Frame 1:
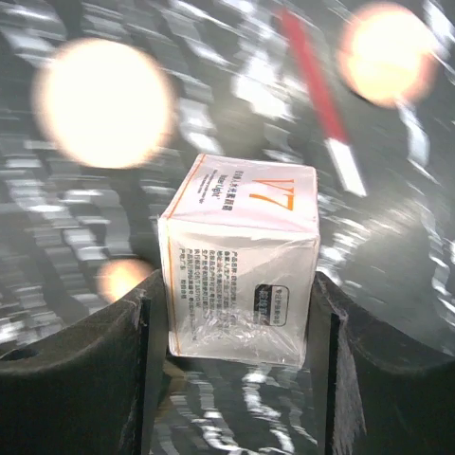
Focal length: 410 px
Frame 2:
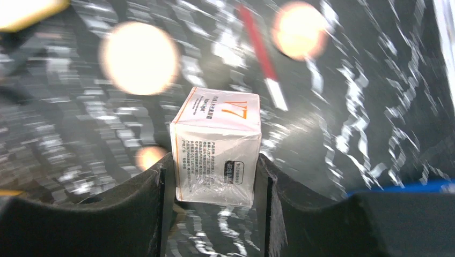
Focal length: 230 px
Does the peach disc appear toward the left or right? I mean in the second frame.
left
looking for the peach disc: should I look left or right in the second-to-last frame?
left
